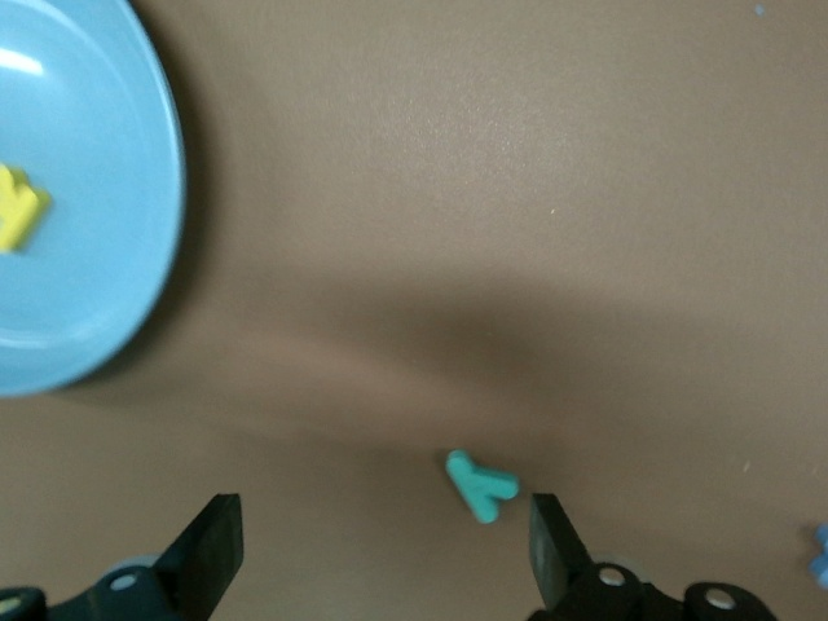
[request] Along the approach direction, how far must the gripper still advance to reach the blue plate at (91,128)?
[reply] 2.1in.
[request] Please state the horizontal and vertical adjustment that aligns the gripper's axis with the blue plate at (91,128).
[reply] 4.9in to the left, then 5.3in up.
